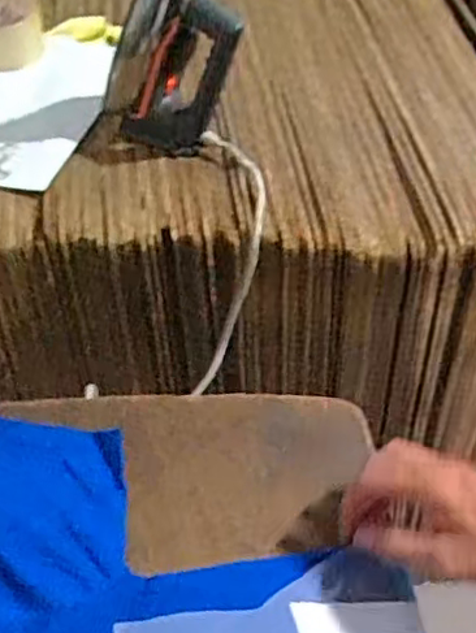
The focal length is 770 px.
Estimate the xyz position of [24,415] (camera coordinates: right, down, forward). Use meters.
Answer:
(-0.182, 0.084, 0.633)

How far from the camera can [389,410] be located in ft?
3.256

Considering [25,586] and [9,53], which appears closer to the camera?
[25,586]

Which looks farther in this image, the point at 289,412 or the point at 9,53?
the point at 9,53

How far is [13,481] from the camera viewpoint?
1.889ft

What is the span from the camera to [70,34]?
1.005 m

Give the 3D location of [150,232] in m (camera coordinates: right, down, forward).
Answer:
(-0.088, -0.083, 0.774)

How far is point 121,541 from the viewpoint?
0.552 meters

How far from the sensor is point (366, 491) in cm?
55.2

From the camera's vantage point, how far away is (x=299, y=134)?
90.8 centimetres

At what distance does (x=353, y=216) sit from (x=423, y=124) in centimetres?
22.5

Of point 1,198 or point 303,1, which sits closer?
point 1,198

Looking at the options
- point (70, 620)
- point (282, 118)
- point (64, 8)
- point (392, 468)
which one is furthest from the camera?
point (64, 8)

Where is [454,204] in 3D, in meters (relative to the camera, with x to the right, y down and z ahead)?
(0.223, -0.113, 0.842)

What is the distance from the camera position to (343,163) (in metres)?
0.874

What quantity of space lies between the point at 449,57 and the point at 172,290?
0.537m

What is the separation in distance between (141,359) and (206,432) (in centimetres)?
26.8

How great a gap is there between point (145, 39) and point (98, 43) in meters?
0.155

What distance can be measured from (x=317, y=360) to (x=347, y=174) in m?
0.216

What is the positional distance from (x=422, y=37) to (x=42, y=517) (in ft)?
2.786

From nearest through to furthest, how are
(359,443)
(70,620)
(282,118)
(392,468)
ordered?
(70,620)
(392,468)
(359,443)
(282,118)

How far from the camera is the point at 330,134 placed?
3.001 feet

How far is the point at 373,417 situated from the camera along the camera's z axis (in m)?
1.001
